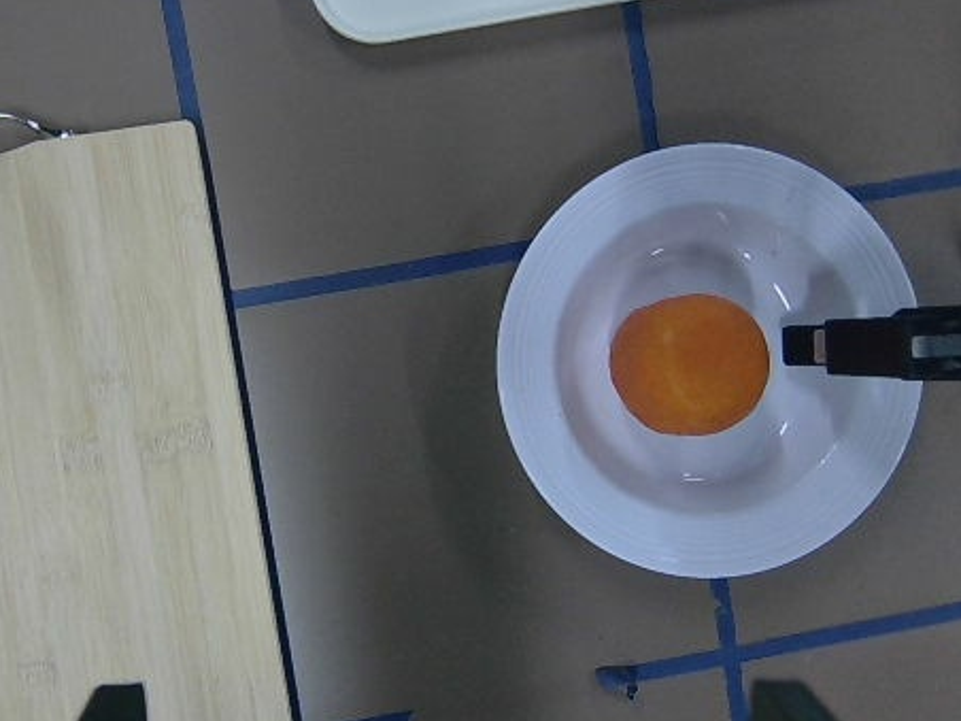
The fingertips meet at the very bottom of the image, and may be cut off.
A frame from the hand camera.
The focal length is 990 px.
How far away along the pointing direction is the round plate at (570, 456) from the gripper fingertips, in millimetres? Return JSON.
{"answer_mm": 347}
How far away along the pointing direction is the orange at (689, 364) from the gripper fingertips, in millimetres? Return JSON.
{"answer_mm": 309}
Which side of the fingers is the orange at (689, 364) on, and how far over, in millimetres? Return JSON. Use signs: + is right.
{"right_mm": 139}
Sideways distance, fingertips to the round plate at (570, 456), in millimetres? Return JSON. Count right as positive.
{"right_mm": 92}
